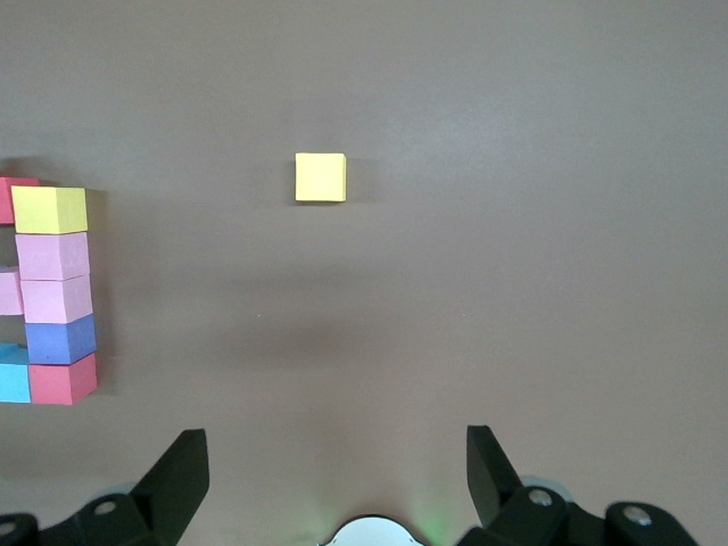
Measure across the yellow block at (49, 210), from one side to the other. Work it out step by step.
Actual size ≈ 6.2 cm
Opposite edges: (49, 187), (49, 233)
Apparent size = 233 − 187 = 46 px
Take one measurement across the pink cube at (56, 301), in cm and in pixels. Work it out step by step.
Actual size ≈ 6.0 cm
Opposite edges: (55, 281), (58, 323)
Apparent size = √((58 − 55)² + (323 − 281)²) = 42 px
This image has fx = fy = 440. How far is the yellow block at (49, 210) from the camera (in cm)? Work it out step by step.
Distance from the camera = focal length × actual size / apparent size = 440 × 6.2 / 46 = 59.3 cm
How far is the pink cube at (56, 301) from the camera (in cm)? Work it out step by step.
Distance from the camera = focal length × actual size / apparent size = 440 × 6.0 / 42 = 62.9 cm
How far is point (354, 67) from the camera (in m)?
0.595
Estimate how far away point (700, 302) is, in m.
0.638
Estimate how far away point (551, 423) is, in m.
0.679
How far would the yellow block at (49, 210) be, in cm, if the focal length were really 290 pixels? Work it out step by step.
Distance from the camera = focal length × actual size / apparent size = 290 × 6.2 / 46 = 39.1 cm
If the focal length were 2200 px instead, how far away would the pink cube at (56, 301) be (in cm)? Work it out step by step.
Distance from the camera = focal length × actual size / apparent size = 2200 × 6.0 / 42 = 314.3 cm
